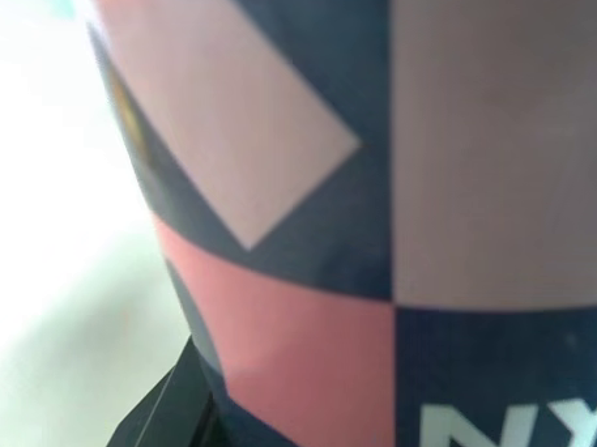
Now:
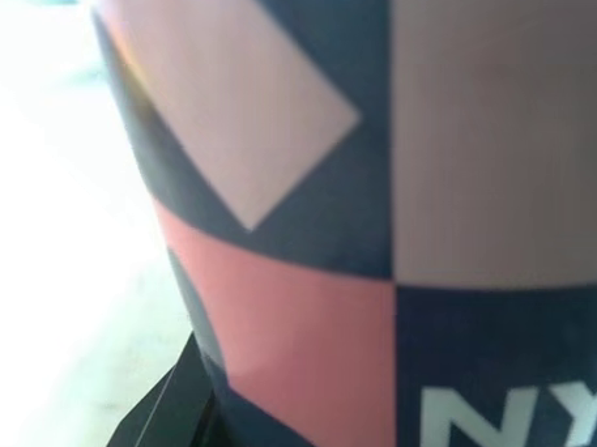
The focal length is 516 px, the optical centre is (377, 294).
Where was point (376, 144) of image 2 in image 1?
moved
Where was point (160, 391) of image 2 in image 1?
on the gripper
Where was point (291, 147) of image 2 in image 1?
moved
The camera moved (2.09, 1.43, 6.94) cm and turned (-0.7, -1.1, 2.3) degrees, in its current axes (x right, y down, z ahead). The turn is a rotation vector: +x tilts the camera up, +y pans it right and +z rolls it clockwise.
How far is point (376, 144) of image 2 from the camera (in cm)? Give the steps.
Match in image 1: it moved, so can't triangulate
Depth ≈ 3.7 cm
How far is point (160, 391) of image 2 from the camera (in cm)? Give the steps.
Match in image 1: it moves with the camera, so can't triangulate
Depth ≈ 6.5 cm
